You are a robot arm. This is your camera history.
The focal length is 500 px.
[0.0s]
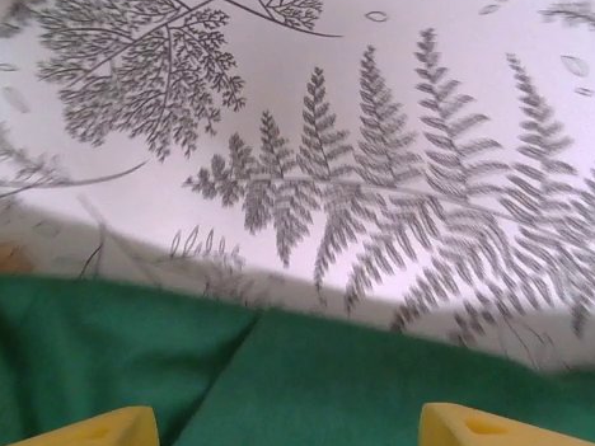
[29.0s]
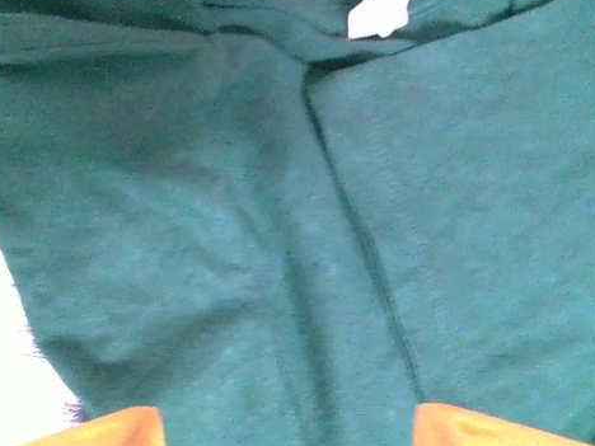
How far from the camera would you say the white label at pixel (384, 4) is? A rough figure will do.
19 centimetres.
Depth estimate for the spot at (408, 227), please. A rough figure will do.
19 centimetres.
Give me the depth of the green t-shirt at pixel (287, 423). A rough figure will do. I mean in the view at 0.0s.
14 centimetres.
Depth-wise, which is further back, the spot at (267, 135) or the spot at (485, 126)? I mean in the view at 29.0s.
The spot at (485, 126).
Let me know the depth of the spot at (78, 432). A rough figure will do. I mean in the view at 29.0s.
8 centimetres.
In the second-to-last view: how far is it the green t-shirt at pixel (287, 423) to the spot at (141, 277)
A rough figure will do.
6 centimetres.
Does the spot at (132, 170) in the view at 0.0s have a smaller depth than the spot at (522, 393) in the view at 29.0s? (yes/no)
Yes.
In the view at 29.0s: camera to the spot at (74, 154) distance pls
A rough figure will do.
15 centimetres.
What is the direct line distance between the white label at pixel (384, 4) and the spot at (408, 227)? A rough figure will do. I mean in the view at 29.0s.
8 centimetres.
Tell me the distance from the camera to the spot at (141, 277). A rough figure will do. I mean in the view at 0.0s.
15 centimetres.
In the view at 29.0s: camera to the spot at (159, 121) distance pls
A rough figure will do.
16 centimetres.
